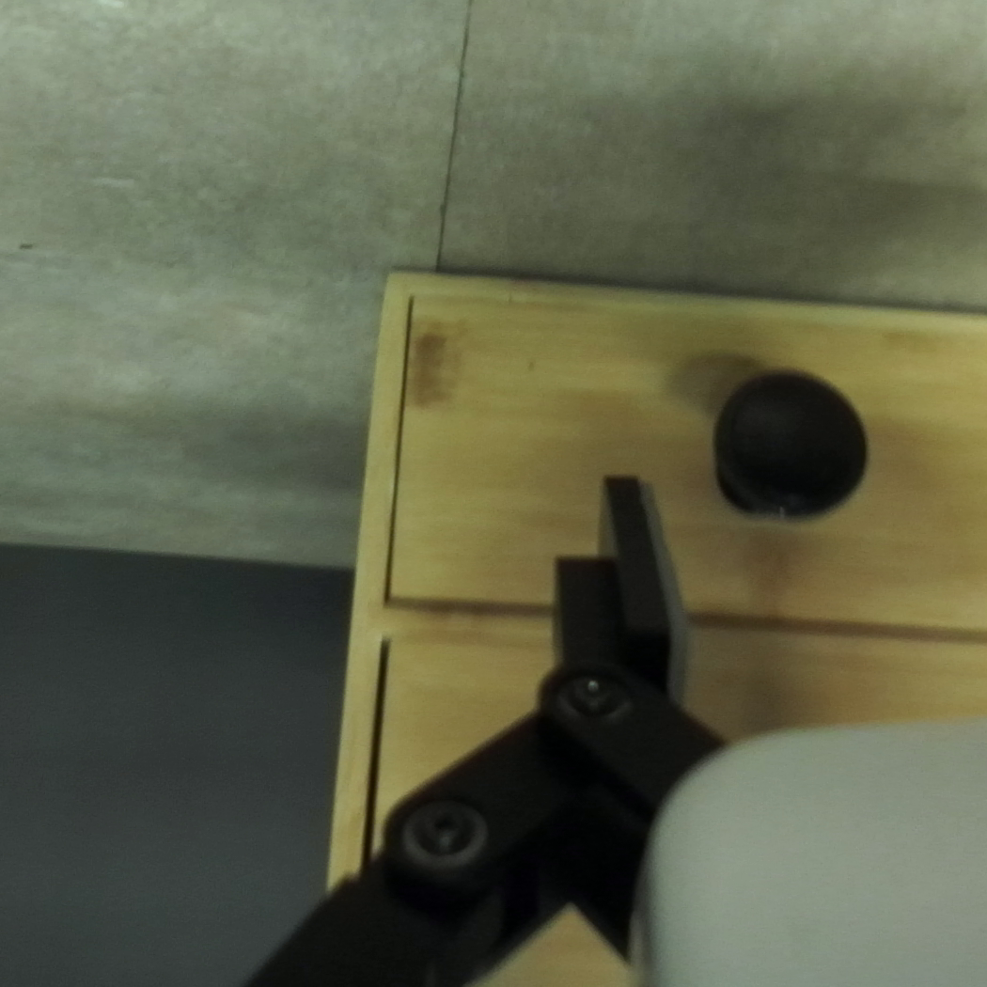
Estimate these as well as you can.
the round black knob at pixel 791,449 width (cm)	3.0
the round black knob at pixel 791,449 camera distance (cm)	19.8
